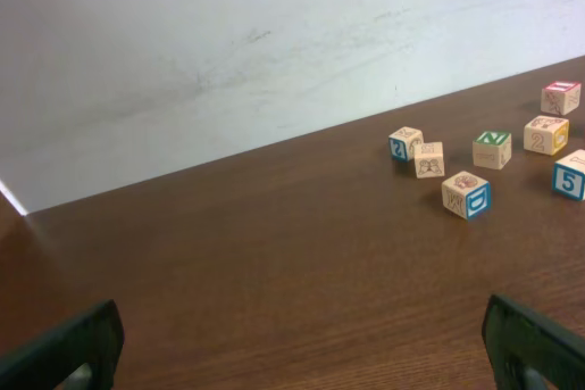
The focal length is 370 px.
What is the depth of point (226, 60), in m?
0.553
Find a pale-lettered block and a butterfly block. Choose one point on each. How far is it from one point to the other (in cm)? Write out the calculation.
Pale-lettered block: pixel (548, 129), depth ≈ 38.0 cm
Butterfly block: pixel (465, 189), depth ≈ 33.7 cm
Gap in the image plane ≈ 12.3 cm
Depth gap = 38.0 - 33.7 = 4.3 cm
Distance = sqrt(gap in the image plane^2 + depth gap^2) = sqrt(12.3^2 + 4.3^2) = 13.0 cm
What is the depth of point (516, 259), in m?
0.293
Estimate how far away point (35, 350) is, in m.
0.066
